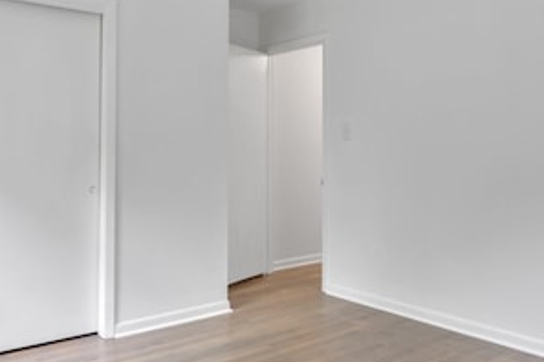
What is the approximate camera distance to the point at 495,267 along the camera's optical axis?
330 cm

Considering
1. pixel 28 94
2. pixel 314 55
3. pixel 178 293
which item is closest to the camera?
pixel 28 94

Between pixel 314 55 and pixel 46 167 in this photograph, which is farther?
pixel 314 55

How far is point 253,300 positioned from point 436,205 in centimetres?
155

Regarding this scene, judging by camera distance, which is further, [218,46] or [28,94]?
[218,46]

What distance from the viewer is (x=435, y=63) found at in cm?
358

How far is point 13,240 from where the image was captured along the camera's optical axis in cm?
301

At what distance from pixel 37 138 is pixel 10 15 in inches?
26.6

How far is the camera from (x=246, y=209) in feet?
15.8

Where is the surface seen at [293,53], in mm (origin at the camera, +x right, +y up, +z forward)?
(203, 1222, 5303)

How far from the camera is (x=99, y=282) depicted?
10.9ft

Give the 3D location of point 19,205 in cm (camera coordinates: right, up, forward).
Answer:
(-140, -14, 302)

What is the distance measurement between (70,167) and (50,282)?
0.68 metres

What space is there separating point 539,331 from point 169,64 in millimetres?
2705

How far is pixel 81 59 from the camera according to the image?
3.22m

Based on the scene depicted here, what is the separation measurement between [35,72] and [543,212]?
115 inches

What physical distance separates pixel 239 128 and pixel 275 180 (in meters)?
0.73

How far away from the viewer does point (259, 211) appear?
4952mm

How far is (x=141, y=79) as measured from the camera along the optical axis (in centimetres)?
341

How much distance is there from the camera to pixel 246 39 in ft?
15.9

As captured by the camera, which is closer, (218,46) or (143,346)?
(143,346)

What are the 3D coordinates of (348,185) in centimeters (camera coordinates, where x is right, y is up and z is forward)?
(57, -3, 417)

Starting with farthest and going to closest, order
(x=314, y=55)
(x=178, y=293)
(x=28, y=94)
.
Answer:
(x=314, y=55) > (x=178, y=293) > (x=28, y=94)
